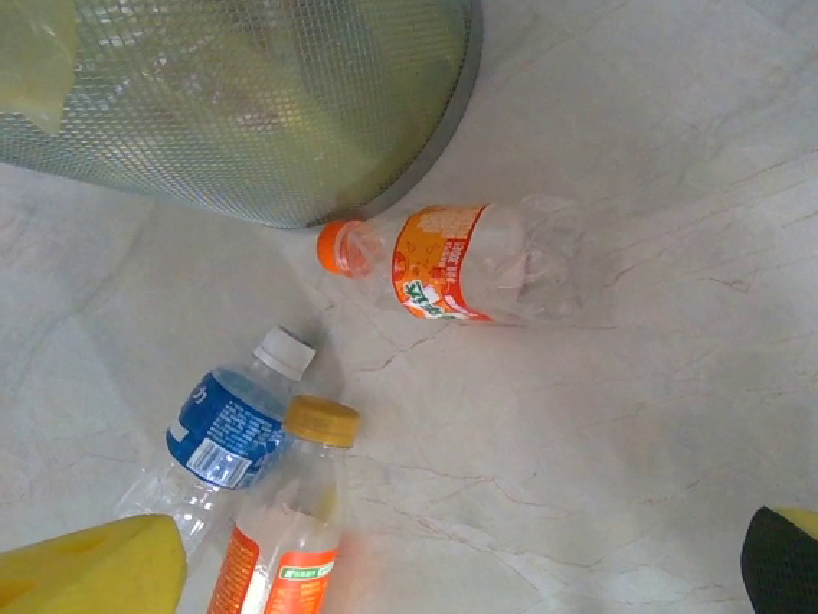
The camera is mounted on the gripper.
Q1. With the photo rotated by one half turn, is the orange-label bottle at column 434, row 242 to the right or left of the blue-labelled bottle at column 225, row 434?
A1. left

Q2. Sliding the orange-and-white labelled bottle at column 267, row 598 straight sideways in the image until it meets the orange-label bottle at column 434, row 242, which direction would it travel: left or right?
A2. right

Q3. To place a caption next to the blue-labelled bottle at column 225, row 434 inside the gap between the blue-labelled bottle at column 225, row 434 and the gripper, should it sit to the left or right of the blue-labelled bottle at column 225, row 434?
A3. right

Q4. Which side of the orange-and-white labelled bottle at column 267, row 598 do I nudge, left or right, so it ends up farther from the middle of the image?
A4. right

